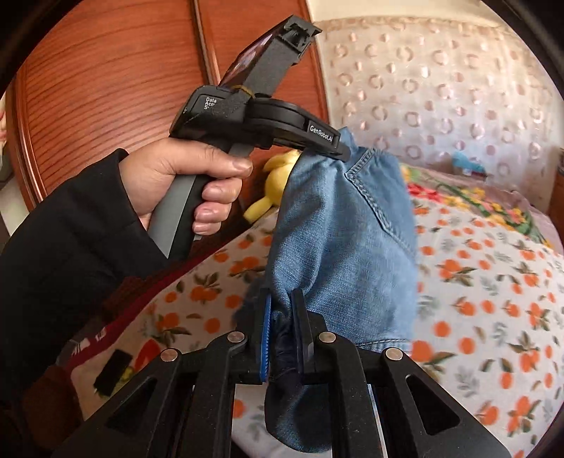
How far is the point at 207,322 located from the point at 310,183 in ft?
0.657

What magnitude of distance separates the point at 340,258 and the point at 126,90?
744 millimetres

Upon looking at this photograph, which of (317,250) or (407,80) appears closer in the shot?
(317,250)

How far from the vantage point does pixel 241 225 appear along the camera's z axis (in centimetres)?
90.5

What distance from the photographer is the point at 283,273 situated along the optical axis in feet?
0.393

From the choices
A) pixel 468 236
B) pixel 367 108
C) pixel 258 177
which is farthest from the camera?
pixel 367 108

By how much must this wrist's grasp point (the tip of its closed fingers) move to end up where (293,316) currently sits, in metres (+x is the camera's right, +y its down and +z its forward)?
(0.004, -0.001, -0.032)

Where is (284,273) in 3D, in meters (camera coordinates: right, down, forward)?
(0.002, 0.019, 0.120)

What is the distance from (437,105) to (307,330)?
79.24 inches

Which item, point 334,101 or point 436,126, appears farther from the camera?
point 334,101

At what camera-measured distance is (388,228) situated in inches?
5.84

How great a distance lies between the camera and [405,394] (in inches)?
1.77

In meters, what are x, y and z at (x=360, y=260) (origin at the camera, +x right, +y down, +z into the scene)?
(0.048, 0.013, 0.129)

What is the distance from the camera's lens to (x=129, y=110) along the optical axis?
0.464 m

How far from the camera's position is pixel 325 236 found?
13.9 cm

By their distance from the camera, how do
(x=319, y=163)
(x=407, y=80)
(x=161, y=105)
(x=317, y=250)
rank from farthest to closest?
(x=407, y=80)
(x=161, y=105)
(x=319, y=163)
(x=317, y=250)

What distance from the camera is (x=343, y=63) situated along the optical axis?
1473 millimetres

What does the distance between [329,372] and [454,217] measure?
0.388m

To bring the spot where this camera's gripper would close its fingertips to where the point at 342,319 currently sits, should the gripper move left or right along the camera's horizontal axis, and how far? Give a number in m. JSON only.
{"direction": "right", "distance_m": 0.032}

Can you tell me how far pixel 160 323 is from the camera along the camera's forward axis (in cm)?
25.1

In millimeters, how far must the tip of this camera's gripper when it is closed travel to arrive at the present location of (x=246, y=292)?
157

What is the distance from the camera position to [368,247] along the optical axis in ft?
0.444

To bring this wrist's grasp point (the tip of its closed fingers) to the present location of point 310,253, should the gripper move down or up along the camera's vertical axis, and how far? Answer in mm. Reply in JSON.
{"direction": "up", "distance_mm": 28}

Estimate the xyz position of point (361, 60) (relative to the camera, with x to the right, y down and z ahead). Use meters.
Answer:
(0.697, -1.559, 1.362)

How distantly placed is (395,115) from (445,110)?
0.470m

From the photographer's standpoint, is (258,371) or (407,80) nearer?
(258,371)

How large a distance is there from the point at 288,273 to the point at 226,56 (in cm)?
84.4
